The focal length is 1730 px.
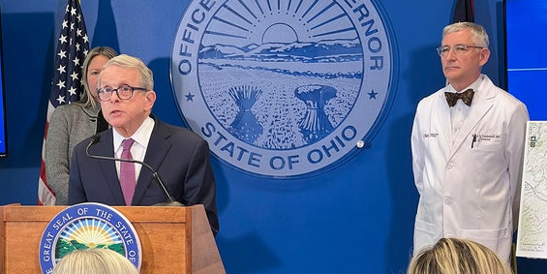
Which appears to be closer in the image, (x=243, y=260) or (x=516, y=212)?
(x=516, y=212)

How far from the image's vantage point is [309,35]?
1002 centimetres

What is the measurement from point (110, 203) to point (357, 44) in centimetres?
392

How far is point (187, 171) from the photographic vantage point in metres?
6.42

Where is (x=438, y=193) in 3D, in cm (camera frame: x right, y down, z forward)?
(81, 28, 854)

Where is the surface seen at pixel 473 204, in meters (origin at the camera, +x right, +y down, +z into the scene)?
(0.97, 0.33, 8.34)

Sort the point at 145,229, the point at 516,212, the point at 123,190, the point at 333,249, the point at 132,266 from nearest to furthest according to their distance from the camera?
the point at 132,266, the point at 145,229, the point at 123,190, the point at 516,212, the point at 333,249

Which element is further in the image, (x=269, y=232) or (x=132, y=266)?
(x=269, y=232)

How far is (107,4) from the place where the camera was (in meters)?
10.3

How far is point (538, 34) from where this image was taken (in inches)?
371

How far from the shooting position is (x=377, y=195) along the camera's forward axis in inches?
396

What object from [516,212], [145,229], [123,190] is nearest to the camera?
[145,229]

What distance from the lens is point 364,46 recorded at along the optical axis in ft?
32.8

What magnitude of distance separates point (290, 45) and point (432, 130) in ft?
5.13

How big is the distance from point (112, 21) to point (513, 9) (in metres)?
2.43

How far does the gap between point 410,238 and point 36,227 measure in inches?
194

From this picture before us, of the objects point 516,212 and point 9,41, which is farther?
point 9,41

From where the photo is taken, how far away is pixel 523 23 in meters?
9.44

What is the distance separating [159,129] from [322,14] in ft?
11.9

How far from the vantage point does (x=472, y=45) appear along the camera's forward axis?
8676mm

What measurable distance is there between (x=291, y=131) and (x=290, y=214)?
19.2 inches

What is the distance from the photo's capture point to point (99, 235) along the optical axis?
5.17m

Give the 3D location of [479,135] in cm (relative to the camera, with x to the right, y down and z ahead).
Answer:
(100, -1, 842)
